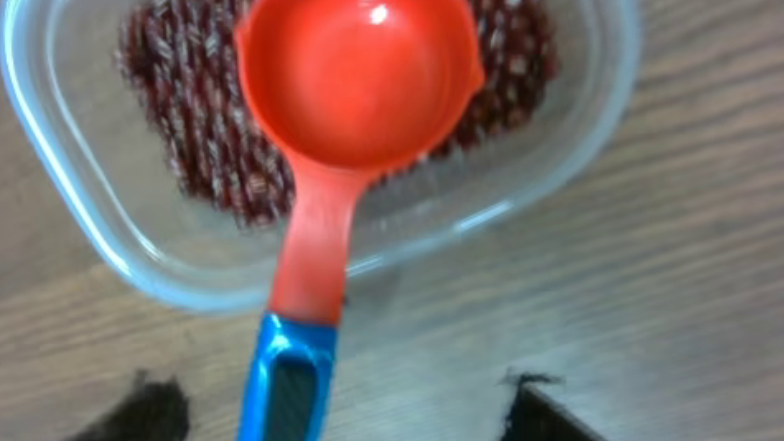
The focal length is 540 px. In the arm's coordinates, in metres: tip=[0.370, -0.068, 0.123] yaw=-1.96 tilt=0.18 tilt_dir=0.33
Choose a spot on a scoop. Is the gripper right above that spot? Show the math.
Scoop: pixel (361, 73)
Where the gripper would land: (391, 211)
Error right in the picture ≈ -0.009 m
Error up in the picture ≈ 0.056 m
Picture right, in the arm's axes = (cos(yaw), sin(yaw)) = (cos(-1.96), sin(-1.96)) = (-0.379, -0.925)
Picture up, in the arm's axes = (-sin(yaw), cos(yaw)) = (0.925, -0.379)
Move = error right * picture right + error up * picture up = -0.009 * (-0.379, -0.925) + 0.056 * (0.925, -0.379) = (0.055, -0.013) m
Goal = tip + move = (0.370, -0.068) + (0.055, -0.013) = (0.425, -0.081) m
Length of the move = sqrt(0.055^2 + (-0.013)^2) = 0.057 m
Lined up (within 0.02 m)? 0.057 >= 0.02, so no
